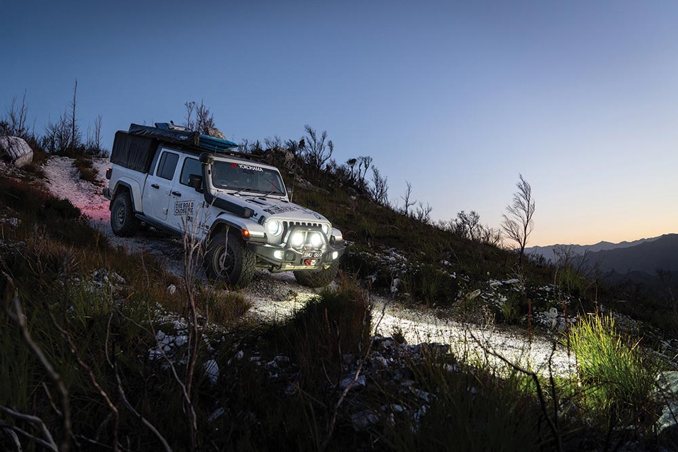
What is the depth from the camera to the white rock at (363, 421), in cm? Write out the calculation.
Edges: (352, 424), (378, 414)
Real span across the line of sight ≈ 16.2 cm
Span in pixels = sqrt((378 - 352)^2 + (424 - 414)^2) = 28 px
Focal length ≈ 380 px
Distance from the camera = focal length * real span / span in pixels = 380 * 16.2 / 28 = 219.9 cm
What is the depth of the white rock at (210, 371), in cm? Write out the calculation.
Edges: (210, 359), (214, 384)
Real span across the line of sight ≈ 18.0 cm
Span in pixels = sqrt((214 - 210)^2 + (384 - 359)^2) = 25 px
Distance from the camera = focal length * real span / span in pixels = 380 * 18.0 / 25 = 273.6 cm
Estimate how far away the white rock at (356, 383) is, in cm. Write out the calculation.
Edges: (340, 383), (366, 380)
Real span across the line of sight ≈ 18.2 cm
Span in pixels = sqrt((366 - 340)^2 + (383 - 380)^2) = 26 px
Distance from the camera = focal length * real span / span in pixels = 380 * 18.2 / 26 = 266.0 cm
